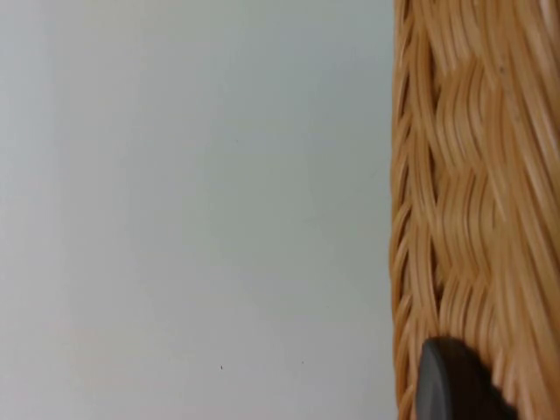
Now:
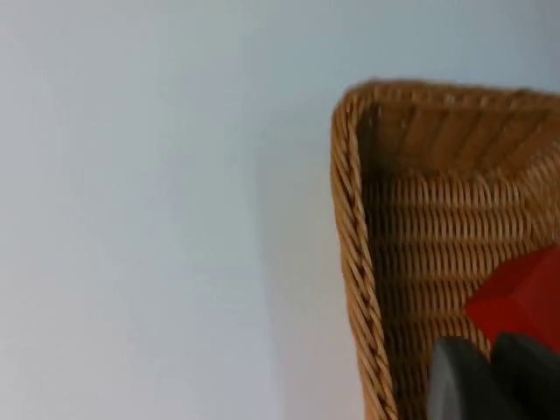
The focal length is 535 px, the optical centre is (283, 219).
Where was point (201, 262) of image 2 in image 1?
[256, 148]
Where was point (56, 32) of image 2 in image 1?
out of view
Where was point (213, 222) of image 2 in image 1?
[278, 101]
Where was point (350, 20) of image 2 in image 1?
out of view
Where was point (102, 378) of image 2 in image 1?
[112, 268]
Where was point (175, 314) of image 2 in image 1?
[215, 206]
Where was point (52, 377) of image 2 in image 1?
[48, 255]
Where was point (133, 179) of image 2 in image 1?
[185, 25]
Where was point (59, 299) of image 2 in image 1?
[70, 158]
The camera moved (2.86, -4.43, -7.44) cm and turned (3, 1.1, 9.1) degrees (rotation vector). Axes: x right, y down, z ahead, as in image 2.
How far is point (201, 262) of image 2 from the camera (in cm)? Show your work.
In image 1: (256, 148)
Lens distortion: small
With the camera's turn undone = (256, 148) rotated by (-3, -1.1, -9.1) degrees = (237, 182)
Shift in y = 182 − 262 = -80 px
Pixels from centre = 182 − 219 = -37 px
Depth = (focal length × move down − pixels from centre × move ahead) ÷ shift = (535 × (-4.43) − (-37) × (-7.44)) ÷ (-80) = (-2370.05 − 275.28) ÷ (-80) = -2645.33 ÷ (-80) = 33.1 cm
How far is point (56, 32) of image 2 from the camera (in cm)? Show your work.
In image 1: out of view, so can't triangulate
Depth by eye ≈ 33.6 cm
